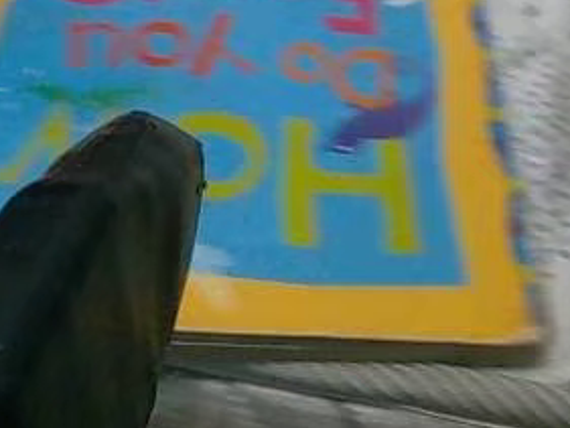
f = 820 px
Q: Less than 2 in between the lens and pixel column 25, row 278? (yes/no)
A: No
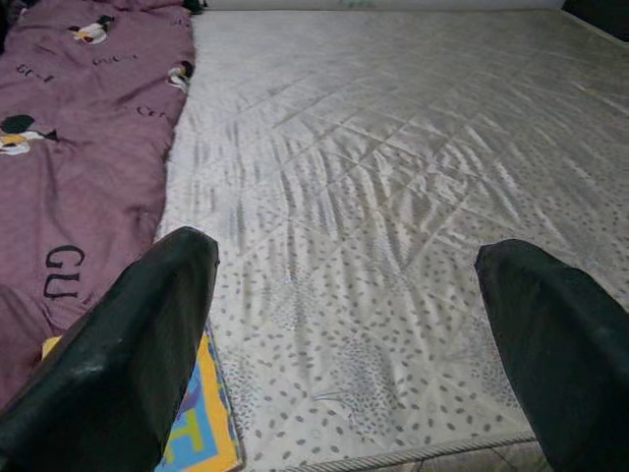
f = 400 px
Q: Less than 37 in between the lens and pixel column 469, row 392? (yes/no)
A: Yes
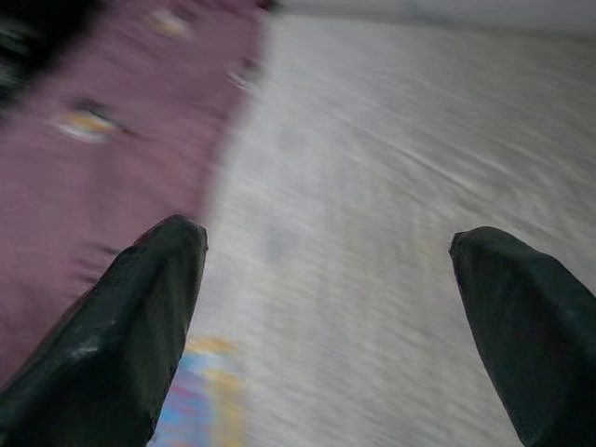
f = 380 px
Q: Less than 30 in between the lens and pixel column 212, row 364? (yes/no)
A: Yes
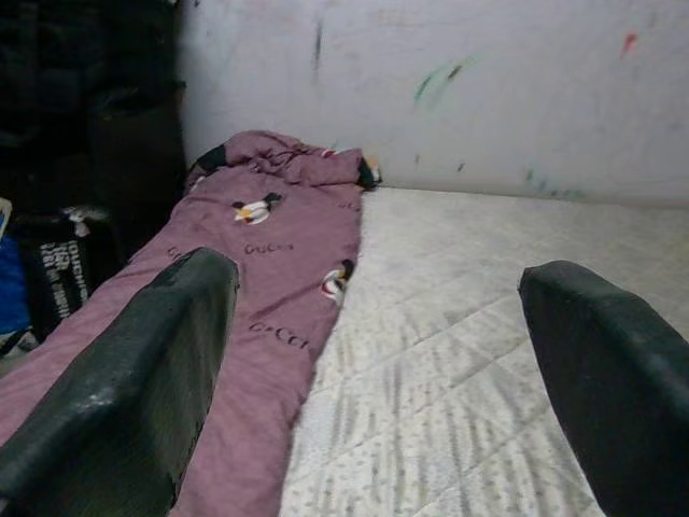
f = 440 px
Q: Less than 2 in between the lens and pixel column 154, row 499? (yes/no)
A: No
